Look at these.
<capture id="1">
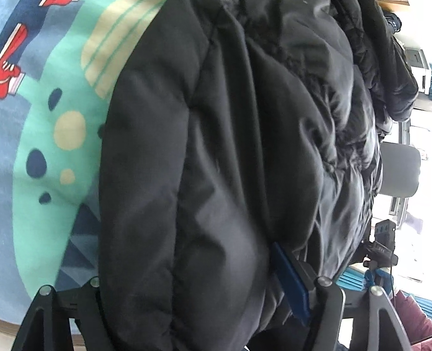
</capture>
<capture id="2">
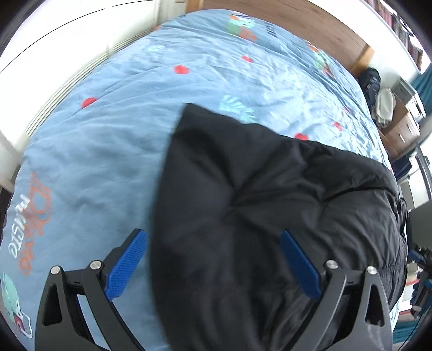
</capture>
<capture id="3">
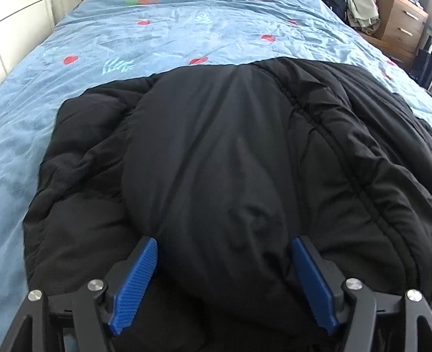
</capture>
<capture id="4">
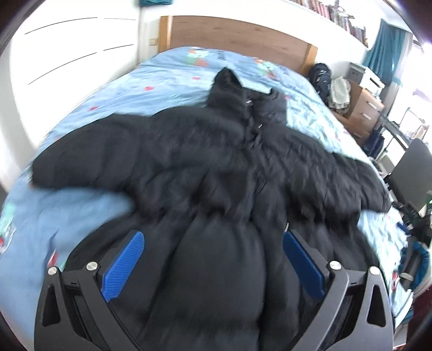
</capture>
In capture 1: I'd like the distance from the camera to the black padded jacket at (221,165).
Approximately 0.085 meters.

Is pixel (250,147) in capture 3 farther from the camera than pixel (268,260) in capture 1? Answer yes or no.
Yes.

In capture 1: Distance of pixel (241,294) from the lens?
Approximately 0.083 meters.

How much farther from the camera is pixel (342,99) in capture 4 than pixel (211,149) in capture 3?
1.000 meters.

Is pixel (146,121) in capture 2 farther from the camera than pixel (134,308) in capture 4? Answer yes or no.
Yes.

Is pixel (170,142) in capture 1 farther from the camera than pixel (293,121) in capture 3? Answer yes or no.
No.

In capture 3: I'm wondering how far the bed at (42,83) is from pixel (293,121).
Approximately 0.568 meters.

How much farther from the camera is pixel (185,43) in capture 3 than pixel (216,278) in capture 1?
0.407 meters.

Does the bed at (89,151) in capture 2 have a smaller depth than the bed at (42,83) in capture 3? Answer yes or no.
Yes.

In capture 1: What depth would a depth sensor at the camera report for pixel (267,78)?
Approximately 0.094 meters.

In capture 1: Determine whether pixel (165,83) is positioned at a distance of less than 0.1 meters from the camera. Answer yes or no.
Yes.

